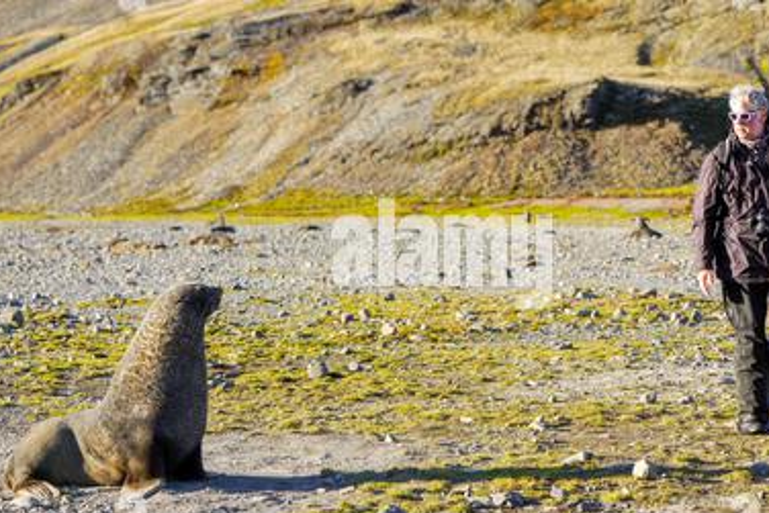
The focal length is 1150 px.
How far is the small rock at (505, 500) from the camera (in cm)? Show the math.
Endpoints: (490, 501), (525, 498)
Real size ≈ 30.2 cm
Apparent size = √((525 − 490)² + (501 − 498)²) = 35 px
Depth = focal length × real size / apparent size = 1150 × 30.2 / 35 = 992.3 cm
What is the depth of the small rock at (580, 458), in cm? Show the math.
Endpoints: (561, 462), (593, 454)
Real size ≈ 32.2 cm
Apparent size = √((593 − 561)² + (462 − 454)²) = 33 px
Depth = focal length × real size / apparent size = 1150 × 32.2 / 33 = 1122.1 cm
